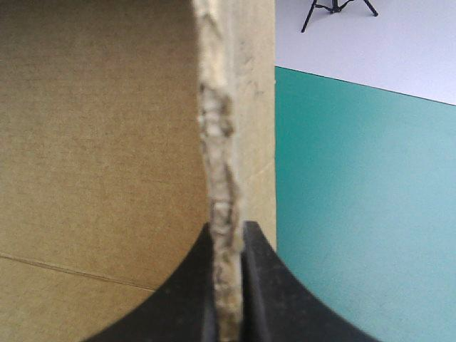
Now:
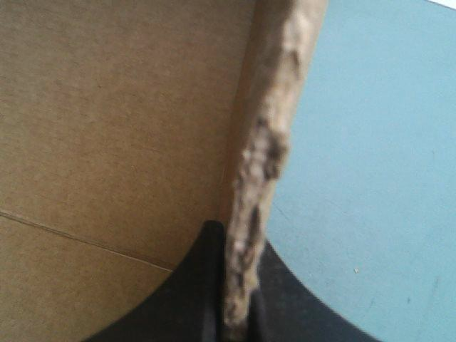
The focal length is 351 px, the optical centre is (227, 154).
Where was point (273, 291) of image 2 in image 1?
on the gripper
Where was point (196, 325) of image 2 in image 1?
on the gripper
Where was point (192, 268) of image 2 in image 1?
on the gripper
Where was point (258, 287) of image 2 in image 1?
on the gripper
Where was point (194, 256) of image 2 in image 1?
on the gripper
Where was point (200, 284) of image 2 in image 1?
on the gripper
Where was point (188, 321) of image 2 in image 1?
on the gripper
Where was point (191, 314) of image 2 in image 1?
on the gripper
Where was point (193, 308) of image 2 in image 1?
on the gripper
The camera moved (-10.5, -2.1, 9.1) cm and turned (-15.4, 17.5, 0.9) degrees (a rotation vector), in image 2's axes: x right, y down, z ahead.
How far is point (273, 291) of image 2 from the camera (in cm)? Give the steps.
In image 1: it moves with the camera, so can't triangulate
Depth by eye: about 7.8 cm
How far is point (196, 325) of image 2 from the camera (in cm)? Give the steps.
In image 1: it moves with the camera, so can't triangulate
Depth by eye: about 6.3 cm
